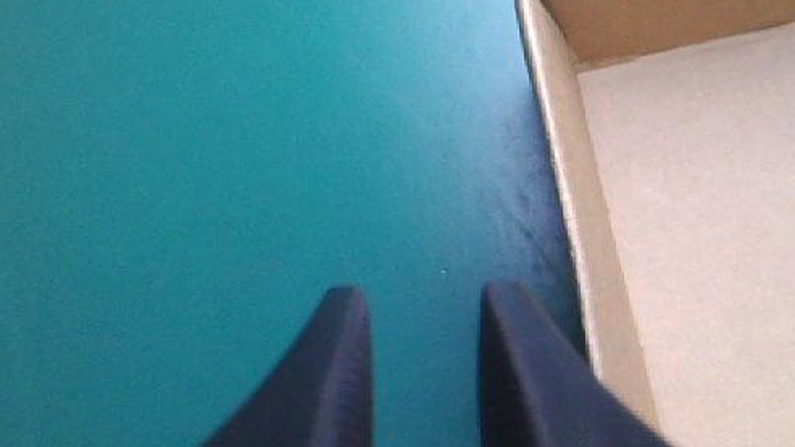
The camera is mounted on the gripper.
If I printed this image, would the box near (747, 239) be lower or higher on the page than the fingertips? higher
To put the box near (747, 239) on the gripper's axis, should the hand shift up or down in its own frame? down
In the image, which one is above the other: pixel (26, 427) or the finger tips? the finger tips
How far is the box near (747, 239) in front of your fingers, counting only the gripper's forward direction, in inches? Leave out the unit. 6.6
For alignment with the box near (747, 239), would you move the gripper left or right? right
